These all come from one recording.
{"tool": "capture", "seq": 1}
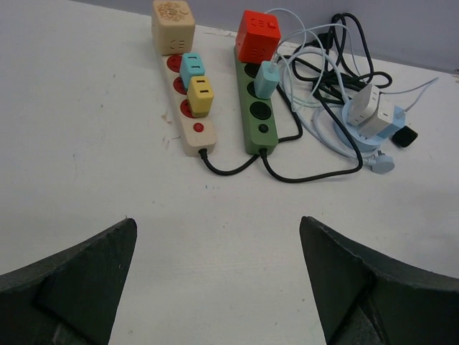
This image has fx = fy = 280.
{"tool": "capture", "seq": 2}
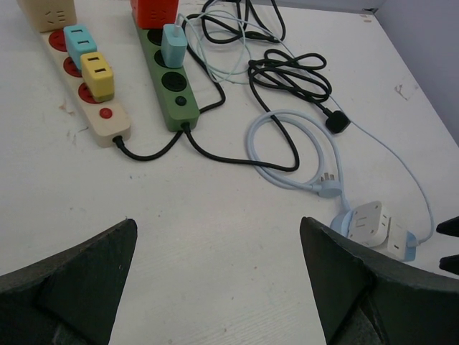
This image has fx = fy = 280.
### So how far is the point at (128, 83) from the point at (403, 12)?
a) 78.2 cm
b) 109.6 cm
a)

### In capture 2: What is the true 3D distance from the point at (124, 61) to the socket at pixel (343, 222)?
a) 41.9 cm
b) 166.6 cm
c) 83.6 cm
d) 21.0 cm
a)

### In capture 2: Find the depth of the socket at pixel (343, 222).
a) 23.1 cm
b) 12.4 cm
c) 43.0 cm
c)

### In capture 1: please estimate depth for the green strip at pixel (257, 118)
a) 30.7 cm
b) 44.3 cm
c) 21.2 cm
b)

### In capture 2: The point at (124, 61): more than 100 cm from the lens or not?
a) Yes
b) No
b)

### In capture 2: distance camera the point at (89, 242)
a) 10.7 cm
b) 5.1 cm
a)

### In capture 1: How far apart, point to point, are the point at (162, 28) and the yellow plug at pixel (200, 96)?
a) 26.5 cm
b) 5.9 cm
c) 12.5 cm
c)

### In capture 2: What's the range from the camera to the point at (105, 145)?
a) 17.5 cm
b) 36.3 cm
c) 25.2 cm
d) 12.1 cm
b)

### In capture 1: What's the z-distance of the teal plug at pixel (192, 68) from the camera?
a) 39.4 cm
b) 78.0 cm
a)

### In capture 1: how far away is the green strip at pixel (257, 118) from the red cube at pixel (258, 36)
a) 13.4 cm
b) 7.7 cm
a)

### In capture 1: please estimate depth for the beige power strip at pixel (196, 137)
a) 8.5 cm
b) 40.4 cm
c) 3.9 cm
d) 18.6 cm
b)

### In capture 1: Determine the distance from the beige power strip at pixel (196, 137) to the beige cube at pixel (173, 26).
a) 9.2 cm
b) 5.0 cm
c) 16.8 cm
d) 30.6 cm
c)

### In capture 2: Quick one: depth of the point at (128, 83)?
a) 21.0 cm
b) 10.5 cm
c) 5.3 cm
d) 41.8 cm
d)

